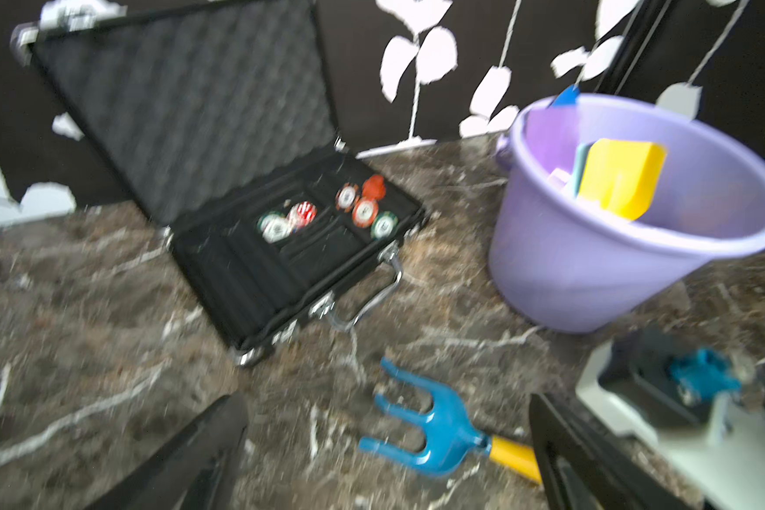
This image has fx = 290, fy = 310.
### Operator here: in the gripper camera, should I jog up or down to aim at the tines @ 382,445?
down

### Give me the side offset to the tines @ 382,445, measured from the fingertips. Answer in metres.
left 0.003 m

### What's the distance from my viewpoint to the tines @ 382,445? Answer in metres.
0.265 m

